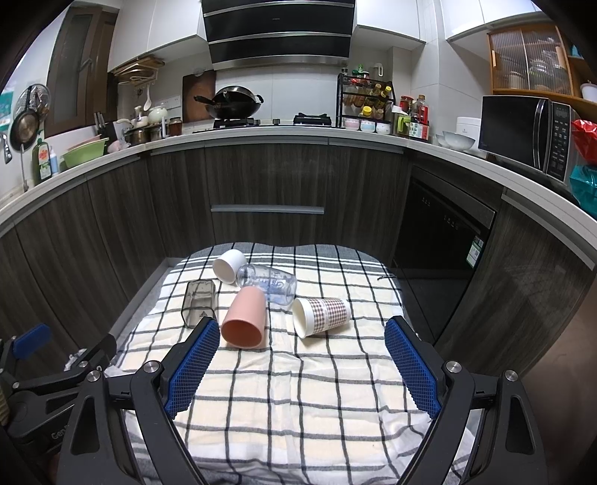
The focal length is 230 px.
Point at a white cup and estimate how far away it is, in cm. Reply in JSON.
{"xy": [227, 265], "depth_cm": 50.2}
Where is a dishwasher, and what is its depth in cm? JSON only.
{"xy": [446, 226], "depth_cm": 67.2}
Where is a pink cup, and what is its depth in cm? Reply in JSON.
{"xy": [243, 324], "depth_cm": 37.1}
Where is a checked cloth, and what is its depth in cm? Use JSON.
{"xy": [318, 410], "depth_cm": 28.3}
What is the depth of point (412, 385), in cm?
7.7
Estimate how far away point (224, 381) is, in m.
0.315
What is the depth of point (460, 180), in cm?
57.1
